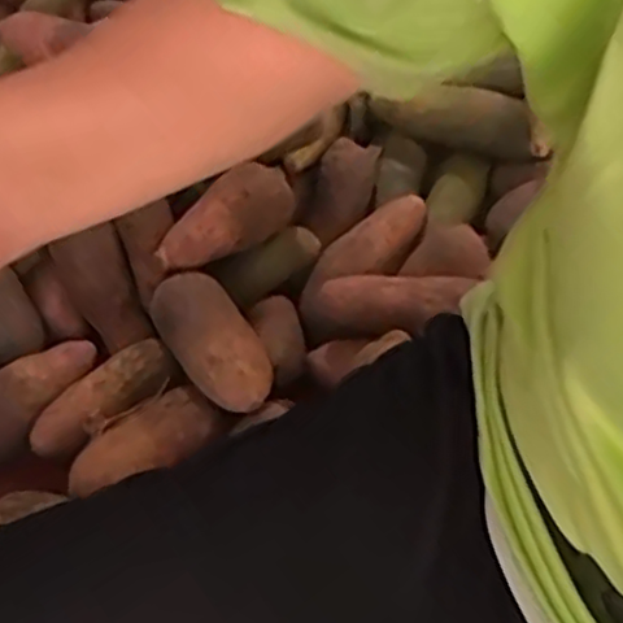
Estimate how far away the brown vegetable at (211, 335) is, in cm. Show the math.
Opposite edges: (165, 279), (259, 408)
True size ≈ 14.5 cm
Size in pixels = sqrt((259 - 165)^2 + (408 - 279)^2) = 160 px
Focal length ≈ 830 px
Distance = focal length * true size / size in pixels = 830 * 14.5 / 160 = 75.2 cm
